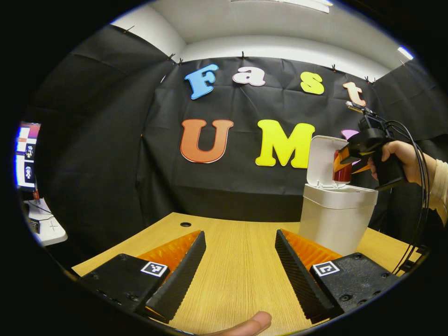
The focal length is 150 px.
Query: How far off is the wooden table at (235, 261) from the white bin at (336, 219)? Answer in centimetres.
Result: 30.0 cm
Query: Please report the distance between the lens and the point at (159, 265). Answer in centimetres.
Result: 7.1 cm
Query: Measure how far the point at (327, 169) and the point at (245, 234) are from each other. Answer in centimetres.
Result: 41.7 cm
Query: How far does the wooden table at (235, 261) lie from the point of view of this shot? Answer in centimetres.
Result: 34.9 cm
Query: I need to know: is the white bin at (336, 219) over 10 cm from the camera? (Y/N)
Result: Y
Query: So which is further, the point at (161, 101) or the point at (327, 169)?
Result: The point at (161, 101)
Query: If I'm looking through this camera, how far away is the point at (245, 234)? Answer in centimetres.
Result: 53.7 cm
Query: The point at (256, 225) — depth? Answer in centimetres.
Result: 63.3 cm
